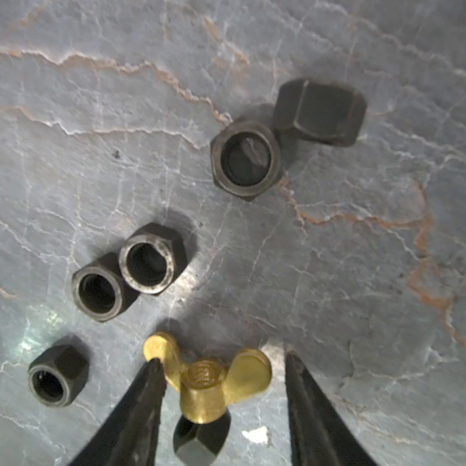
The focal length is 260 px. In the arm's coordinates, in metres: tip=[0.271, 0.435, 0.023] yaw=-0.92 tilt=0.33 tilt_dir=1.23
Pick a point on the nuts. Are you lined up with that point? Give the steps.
Nuts: at (146, 258)
Where the gripper would land: (230, 378)
Error right in the image ≈ -0.034 m
Error up in the image ≈ 0.037 m
Image right, in the arm's axes = (cos(yaw), sin(yaw)) = (cos(-0.92), sin(-0.92)) = (0.606, -0.796)
Image up, in the arm's axes = (-sin(yaw), cos(yaw)) = (0.796, 0.606)
Move = error right × image right + error up × image up = -0.034 × (0.606, -0.796) + 0.037 × (0.796, 0.606) = (0.009, 0.049) m
Target = tip + move = (0.271, 0.435) + (0.009, 0.049) = (0.280, 0.484) m
Length of the move = √(0.009² + 0.049²) = 0.050 m
Lined up (within 0.02 m)? 0.050 ≥ 0.02, so no
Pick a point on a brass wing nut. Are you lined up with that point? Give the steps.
Brass wing nut: at (205, 383)
Where the gripper would land: (230, 378)
Error right in the image ≈ -0.009 m
Error up in the image ≈ -0.001 m
Image right, in the arm's axes = (cos(yaw), sin(yaw)) = (cos(-0.92), sin(-0.92)) = (0.606, -0.796)
Image up, in the arm's axes = (-sin(yaw), cos(yaw)) = (0.796, 0.606)
Move = error right × image right + error up × image up = -0.009 × (0.606, -0.796) + (-0.001) × (0.796, 0.606) = (-0.006, 0.007) m
Target = tip + move = (0.271, 0.435) + (-0.006, 0.007) = (0.265, 0.442) m
Length of the move = √((-0.006)² + 0.007²) = 0.009 m
Lined up (within 0.02 m)? 0.009 < 0.02, so yes
